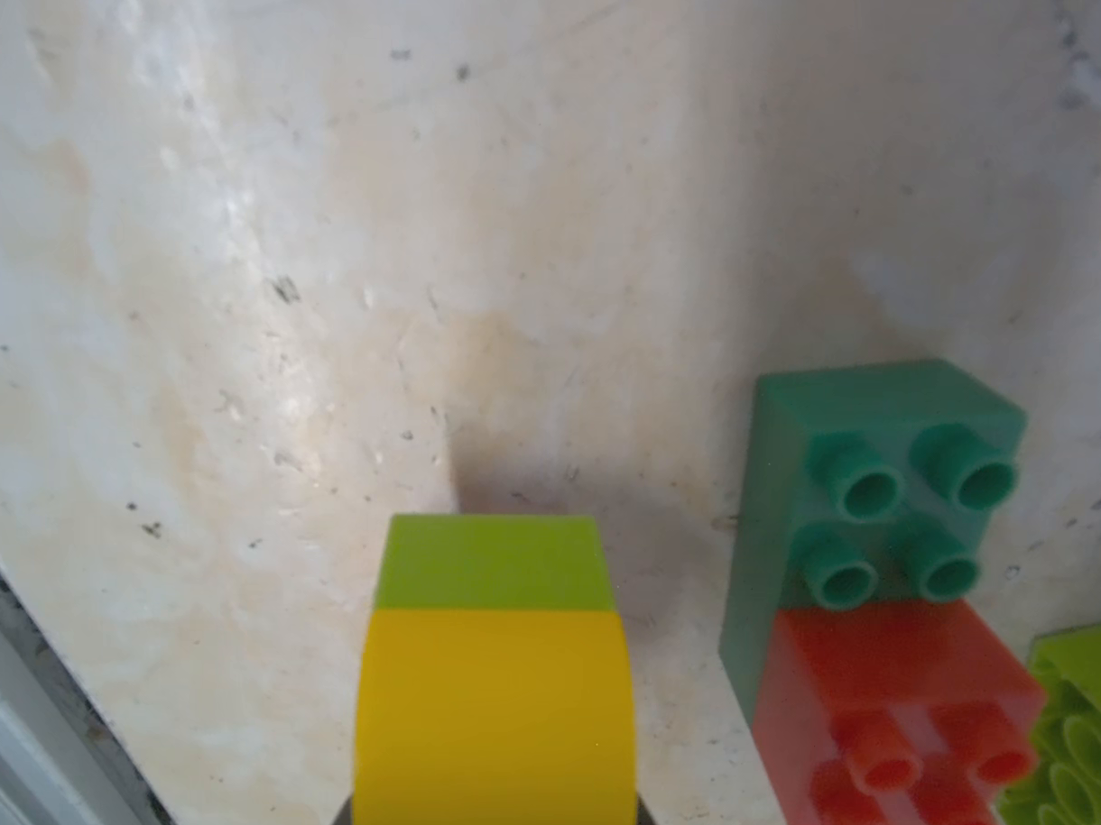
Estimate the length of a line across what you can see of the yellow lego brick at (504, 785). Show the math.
True span ≈ 3.3 cm
Endpoints: (355, 785), (634, 785)
Span in the image = 634 - 355 = 279 px
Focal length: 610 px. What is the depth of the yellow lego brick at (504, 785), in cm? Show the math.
Distance = focal length × true span / span in the image = 610 × 3.3 / 279 = 7.2 cm
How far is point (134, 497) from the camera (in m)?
0.114
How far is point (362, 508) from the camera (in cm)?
11.5
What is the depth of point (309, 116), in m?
0.083
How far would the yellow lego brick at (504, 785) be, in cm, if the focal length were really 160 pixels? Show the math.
Distance = focal length × true span / span in the image = 160 × 3.3 / 279 = 1.9 cm
